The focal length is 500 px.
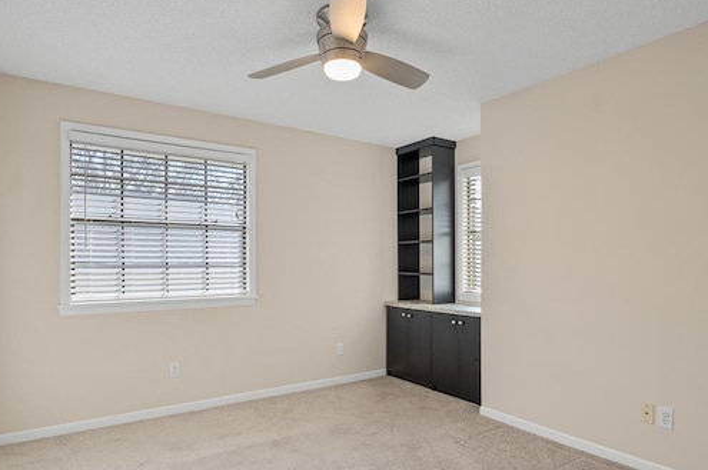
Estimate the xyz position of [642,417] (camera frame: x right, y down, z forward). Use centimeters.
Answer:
(167, 106, 277)

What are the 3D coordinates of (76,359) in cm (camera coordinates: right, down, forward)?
(-199, 90, 356)

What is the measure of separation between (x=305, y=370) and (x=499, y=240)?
2199 mm

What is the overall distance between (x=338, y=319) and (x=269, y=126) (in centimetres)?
195

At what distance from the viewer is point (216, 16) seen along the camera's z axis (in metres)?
2.58

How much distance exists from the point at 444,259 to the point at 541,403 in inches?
74.3

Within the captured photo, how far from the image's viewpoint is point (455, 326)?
432cm

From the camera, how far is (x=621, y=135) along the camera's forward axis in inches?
117

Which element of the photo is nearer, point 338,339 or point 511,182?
point 511,182

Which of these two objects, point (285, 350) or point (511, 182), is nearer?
point (511, 182)

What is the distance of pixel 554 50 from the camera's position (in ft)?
9.68

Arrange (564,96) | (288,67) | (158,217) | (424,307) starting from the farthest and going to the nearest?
(424,307) > (158,217) > (564,96) > (288,67)

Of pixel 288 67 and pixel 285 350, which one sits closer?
pixel 288 67

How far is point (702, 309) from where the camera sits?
2.55 meters

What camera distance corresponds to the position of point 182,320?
4.01 metres

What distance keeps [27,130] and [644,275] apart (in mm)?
4055

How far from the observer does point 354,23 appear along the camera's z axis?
215cm

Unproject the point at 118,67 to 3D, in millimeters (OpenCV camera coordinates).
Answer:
(-1503, -1062, 3258)

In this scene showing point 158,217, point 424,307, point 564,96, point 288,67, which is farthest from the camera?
point 424,307

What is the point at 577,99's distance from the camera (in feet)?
10.6

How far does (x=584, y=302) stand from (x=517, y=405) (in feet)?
3.12

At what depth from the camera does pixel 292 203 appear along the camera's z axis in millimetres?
4634

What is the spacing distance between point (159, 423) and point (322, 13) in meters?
3.07
